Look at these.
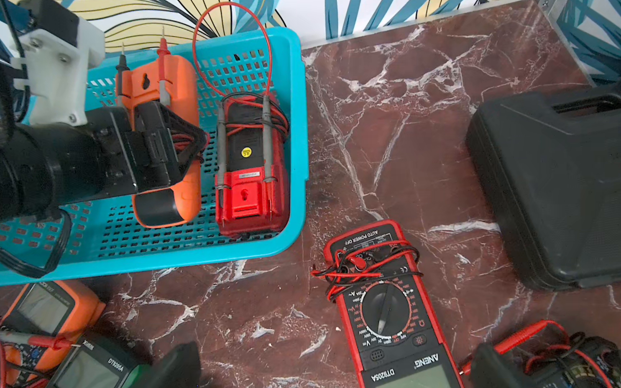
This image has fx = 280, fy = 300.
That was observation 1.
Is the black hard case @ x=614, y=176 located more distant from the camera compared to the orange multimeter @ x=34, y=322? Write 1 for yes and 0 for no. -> 0
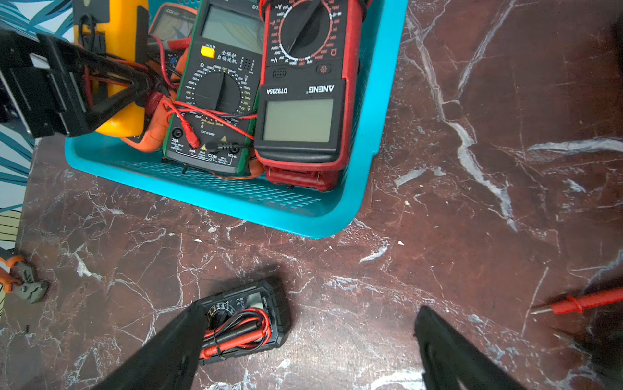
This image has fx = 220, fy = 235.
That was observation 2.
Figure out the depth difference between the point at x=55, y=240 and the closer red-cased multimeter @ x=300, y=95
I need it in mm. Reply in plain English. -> Close to 226 millimeters.
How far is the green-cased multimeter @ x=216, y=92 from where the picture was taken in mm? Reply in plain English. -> 216 millimeters.
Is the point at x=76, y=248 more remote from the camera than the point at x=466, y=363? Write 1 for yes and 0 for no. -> 1
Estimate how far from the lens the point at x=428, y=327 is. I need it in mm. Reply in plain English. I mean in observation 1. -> I'd say 252 millimeters.
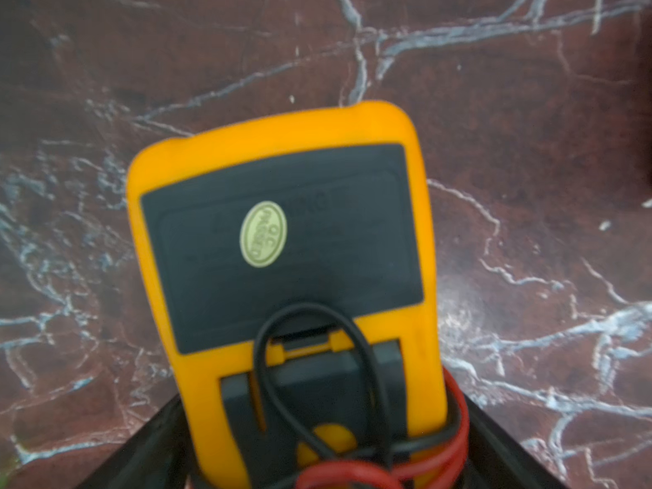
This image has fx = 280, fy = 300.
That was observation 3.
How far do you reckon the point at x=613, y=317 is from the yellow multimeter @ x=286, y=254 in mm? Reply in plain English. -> 127 millimeters
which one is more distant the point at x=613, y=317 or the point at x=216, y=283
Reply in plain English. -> The point at x=613, y=317, it's more distant.
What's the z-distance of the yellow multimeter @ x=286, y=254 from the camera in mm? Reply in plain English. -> The yellow multimeter @ x=286, y=254 sits about 60 millimeters away.
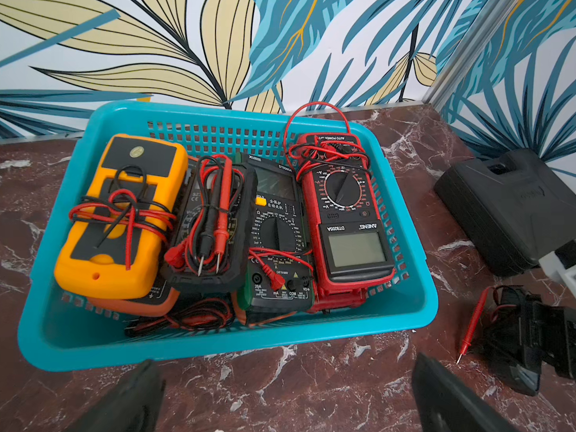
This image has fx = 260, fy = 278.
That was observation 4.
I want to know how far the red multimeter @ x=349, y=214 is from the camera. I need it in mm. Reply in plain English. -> It's about 309 millimeters away.
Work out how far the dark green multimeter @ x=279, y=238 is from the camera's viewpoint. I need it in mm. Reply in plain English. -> 275 millimeters, roughly.
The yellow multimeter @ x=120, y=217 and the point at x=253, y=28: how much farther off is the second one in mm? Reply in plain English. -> 208 millimeters more distance.
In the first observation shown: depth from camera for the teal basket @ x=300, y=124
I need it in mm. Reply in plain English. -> Roughly 283 millimeters.
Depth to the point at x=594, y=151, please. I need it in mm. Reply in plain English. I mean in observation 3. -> I'd estimate 94 millimeters.
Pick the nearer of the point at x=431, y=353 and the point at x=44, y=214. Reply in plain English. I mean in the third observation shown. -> The point at x=431, y=353 is nearer the lens.
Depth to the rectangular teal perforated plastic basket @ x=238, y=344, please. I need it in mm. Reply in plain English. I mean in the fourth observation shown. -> About 205 millimeters.
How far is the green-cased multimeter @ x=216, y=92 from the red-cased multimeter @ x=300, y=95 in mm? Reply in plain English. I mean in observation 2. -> Roughly 92 millimeters.
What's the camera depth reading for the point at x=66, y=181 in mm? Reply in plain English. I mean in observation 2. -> 426 millimeters.
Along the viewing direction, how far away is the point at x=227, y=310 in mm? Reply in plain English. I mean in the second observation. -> Depth: 248 millimeters.
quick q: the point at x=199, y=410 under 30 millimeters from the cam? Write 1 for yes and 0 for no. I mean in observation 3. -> 0
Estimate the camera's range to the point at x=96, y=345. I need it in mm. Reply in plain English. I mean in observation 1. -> 318 millimeters or so.
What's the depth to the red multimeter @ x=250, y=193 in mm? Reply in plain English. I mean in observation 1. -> Around 322 millimeters.
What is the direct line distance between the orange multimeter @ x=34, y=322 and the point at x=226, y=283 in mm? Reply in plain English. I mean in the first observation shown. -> Roughly 204 millimeters in a straight line.
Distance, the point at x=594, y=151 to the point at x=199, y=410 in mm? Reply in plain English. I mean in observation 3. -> 136 millimeters or so.
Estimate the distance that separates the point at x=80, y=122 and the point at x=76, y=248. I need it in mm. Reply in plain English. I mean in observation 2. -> Around 335 millimeters.
